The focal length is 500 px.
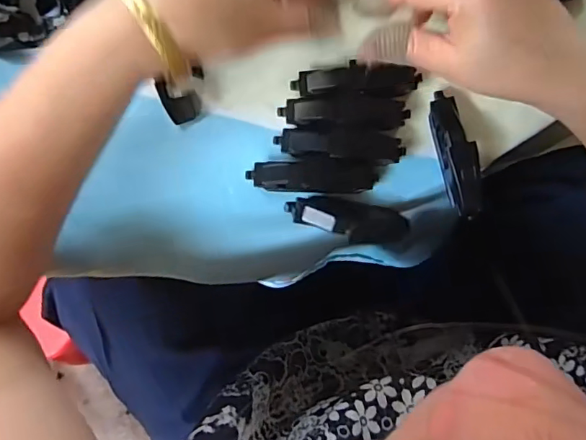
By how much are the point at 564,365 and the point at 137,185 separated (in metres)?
0.30

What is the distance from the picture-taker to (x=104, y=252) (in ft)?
1.07

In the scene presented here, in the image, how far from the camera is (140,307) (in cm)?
41.0

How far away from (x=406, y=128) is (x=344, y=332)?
8.24 inches

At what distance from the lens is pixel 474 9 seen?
0.771ft

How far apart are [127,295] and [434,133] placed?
264 mm

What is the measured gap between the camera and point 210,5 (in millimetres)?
225

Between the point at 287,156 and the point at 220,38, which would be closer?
the point at 220,38

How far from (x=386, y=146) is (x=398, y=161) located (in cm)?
1.2

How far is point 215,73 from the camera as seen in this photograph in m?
0.33

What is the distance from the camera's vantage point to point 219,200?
326 millimetres

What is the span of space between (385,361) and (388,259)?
0.413ft

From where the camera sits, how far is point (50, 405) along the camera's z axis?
0.28 metres

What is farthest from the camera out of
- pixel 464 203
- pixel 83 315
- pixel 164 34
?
pixel 83 315

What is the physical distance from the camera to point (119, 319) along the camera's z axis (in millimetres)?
405

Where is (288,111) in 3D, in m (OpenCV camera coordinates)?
(-0.002, -0.069, 0.320)

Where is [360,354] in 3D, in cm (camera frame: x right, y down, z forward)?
(6.0, 11.9, 44.2)

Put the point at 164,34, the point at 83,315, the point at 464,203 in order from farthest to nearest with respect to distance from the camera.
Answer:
the point at 83,315
the point at 464,203
the point at 164,34

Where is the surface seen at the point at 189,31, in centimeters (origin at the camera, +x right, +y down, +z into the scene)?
(-4.6, -8.3, 22.5)

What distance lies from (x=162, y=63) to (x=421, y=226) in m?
0.33

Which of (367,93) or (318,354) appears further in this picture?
(318,354)

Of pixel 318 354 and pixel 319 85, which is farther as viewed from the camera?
pixel 318 354

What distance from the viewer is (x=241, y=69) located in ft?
1.09
